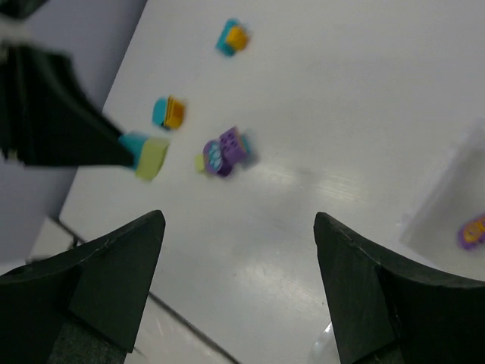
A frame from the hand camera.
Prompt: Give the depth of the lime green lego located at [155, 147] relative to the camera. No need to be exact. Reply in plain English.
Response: The distance from the camera to the lime green lego located at [155, 147] is 28 cm.

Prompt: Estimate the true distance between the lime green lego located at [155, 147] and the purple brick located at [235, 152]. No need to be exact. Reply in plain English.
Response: The distance from the lime green lego located at [155, 147] to the purple brick located at [235, 152] is 22 cm.

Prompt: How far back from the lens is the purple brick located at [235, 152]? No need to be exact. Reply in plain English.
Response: The camera sees the purple brick located at [235, 152] at a depth of 49 cm.

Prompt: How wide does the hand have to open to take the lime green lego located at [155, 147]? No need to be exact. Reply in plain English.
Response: The real width of the lime green lego located at [155, 147] is roughly 2 cm.

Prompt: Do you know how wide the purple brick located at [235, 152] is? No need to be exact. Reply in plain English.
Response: The purple brick located at [235, 152] measures 4 cm across.

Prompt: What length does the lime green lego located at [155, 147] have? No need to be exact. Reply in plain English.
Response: The longest side of the lime green lego located at [155, 147] is approximately 4 cm.

